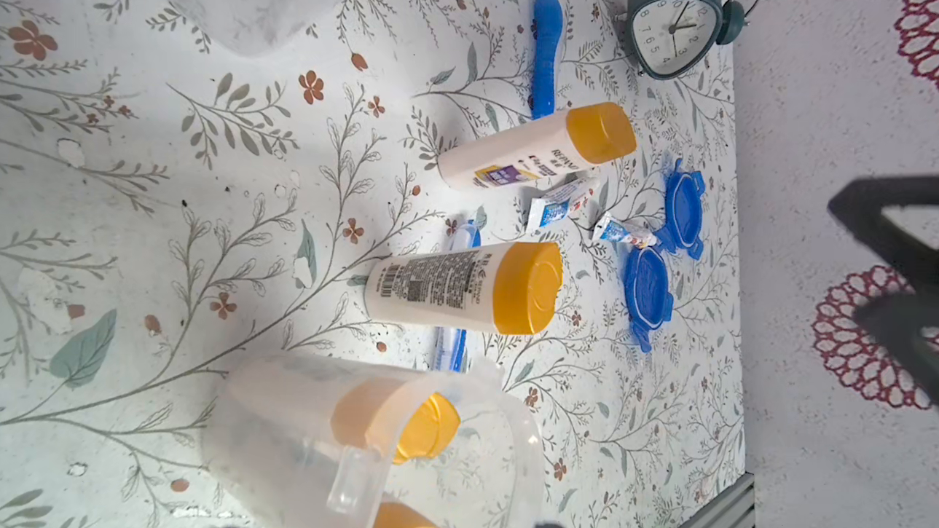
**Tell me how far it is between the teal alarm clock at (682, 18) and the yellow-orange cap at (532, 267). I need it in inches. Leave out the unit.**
15.9

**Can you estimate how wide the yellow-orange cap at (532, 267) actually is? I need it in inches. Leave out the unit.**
1.2

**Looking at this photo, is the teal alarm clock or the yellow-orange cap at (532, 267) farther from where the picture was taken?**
teal alarm clock

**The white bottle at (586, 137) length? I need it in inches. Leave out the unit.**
4.5

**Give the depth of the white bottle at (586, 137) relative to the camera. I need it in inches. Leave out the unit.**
10.1

